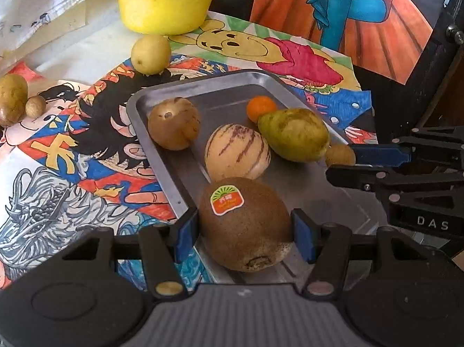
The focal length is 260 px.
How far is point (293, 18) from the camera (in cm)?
71.8
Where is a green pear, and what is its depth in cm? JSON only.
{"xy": [293, 134], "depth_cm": 22.3}
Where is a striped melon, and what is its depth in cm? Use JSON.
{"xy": [238, 152], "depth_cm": 19.0}
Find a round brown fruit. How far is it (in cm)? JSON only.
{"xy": [174, 128], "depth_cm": 21.3}
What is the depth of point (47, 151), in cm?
19.3
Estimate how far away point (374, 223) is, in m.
0.21
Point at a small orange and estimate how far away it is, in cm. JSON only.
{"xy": [261, 108], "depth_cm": 27.1}
